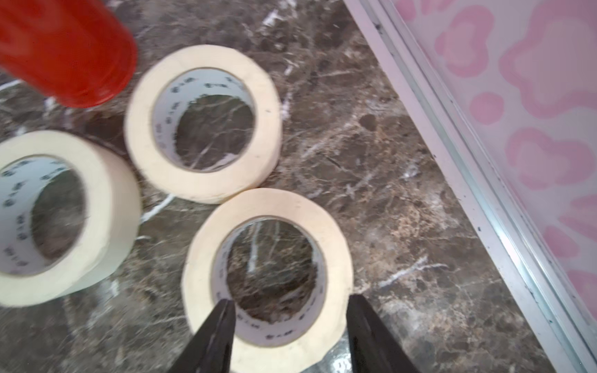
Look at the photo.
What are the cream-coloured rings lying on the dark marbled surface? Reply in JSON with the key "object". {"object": "rolls of tape"}
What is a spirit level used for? It shows whether a surface is perfectly horizontal or vertical.
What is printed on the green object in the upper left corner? That object is red, not green.
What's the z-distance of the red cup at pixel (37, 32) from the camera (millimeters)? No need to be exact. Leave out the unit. 137
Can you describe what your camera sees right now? Three rolls of pale tape lie on a dark, marble-patterned surface, with a red object in the upper left corner. On the right, a silvery metal edge borders a light pink panel with darker pink shapes. The dark tips of my gripper reach in from the bottom, close to one of the rolls.
